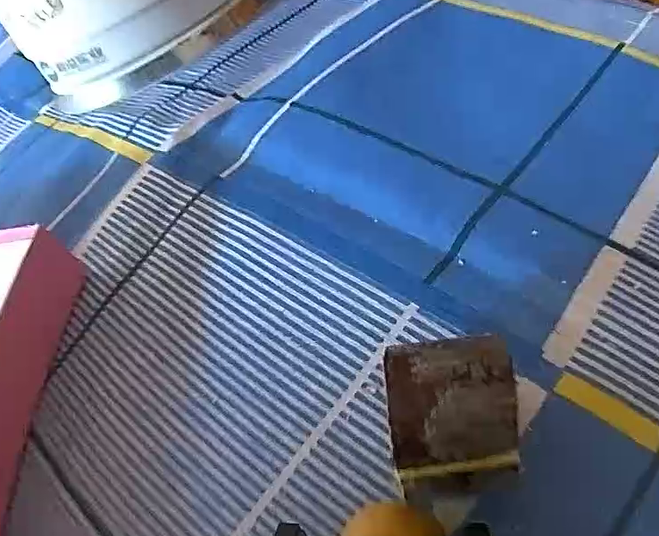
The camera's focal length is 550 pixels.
Question: What's the distance between the spot at pixel (x=17, y=528) and the spot at pixel (x=152, y=96) in centimetres? Return JSON.
Answer: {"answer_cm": 21.3}

Question: Pick the farther one: the spot at pixel (x=533, y=57) or the spot at pixel (x=454, y=274). Return JSON.
Answer: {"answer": "spot at pixel (x=533, y=57)"}

Question: Identify whichever of the spot at pixel (x=471, y=211) and the spot at pixel (x=349, y=376) lies farther from the camera. Return JSON.
Answer: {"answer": "spot at pixel (x=471, y=211)"}

Question: So how far away from us is the spot at pixel (x=633, y=279) in this picture in centimetres? Return JSON.
Answer: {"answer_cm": 14.0}

